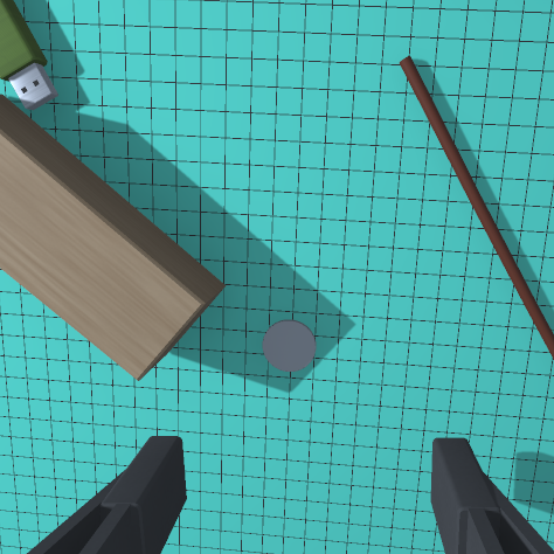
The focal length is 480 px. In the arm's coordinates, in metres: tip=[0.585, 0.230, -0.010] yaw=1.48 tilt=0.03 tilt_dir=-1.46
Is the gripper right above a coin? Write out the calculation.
Coin: pixel (289, 345)
Where the gripper would land: (321, 378)
Offset right in the image: about -0.012 m
Offset up in the image: about 0.015 m
Image right, in the arm's axes = (cos(yaw), sin(yaw)) = (cos(1.48), sin(1.48)) = (0.091, 0.996)
Image up, in the arm's axes = (-sin(yaw), cos(yaw)) = (-0.996, 0.091)
Move = offset right * image right + offset up * image up = -0.012 * (0.091, 0.996) + 0.015 * (-0.996, 0.091) = (-0.016, -0.011) m
New position = tip + move = (0.585, 0.230) + (-0.016, -0.011) = (0.569, 0.219) m
Distance to move = sqrt((-0.016)^2 + (-0.011)^2) = 0.019 m
Lined up (within 0.02 m)? 0.019 < 0.02, so yes
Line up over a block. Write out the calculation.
Block: pixel (53, 226)
Where the gripper would land: (321, 378)
Offset right in the image: about -0.087 m
Offset up in the image: about 0.065 m
Image right, in the arm's axes = (cos(yaw), sin(yaw)) = (cos(1.48), sin(1.48)) = (0.091, 0.996)
Image up, in the arm's axes = (-sin(yaw), cos(yaw)) = (-0.996, 0.091)
Move = offset right * image right + offset up * image up = -0.087 * (0.091, 0.996) + 0.065 * (-0.996, 0.091) = (-0.073, -0.081) m
New position = tip + move = (0.585, 0.230) + (-0.073, -0.081) = (0.512, 0.149) m
Distance to move = sqrt((-0.073)^2 + (-0.081)^2) = 0.109 m
Lined up before moving (within 0.02 m)? 0.109 >= 0.02, so no
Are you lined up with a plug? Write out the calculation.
Plug: pixel (8, 44)
Where the gripper would land: (321, 378)
Offset right in the image: about -0.108 m
Offset up in the image: about 0.128 m
Image right, in the arm's axes = (cos(yaw), sin(yaw)) = (cos(1.48), sin(1.48)) = (0.091, 0.996)
Image up, in the arm's axes = (-sin(yaw), cos(yaw)) = (-0.996, 0.091)
Move = offset right * image right + offset up * image up = -0.108 * (0.091, 0.996) + 0.128 * (-0.996, 0.091) = (-0.137, -0.096) m
New position = tip + move = (0.585, 0.230) + (-0.137, -0.096) = (0.448, 0.134) m
Distance to move = sqrt((-0.137)^2 + (-0.096)^2) = 0.167 m
Lined up (within 0.02 m)? 0.167 >= 0.02, so no
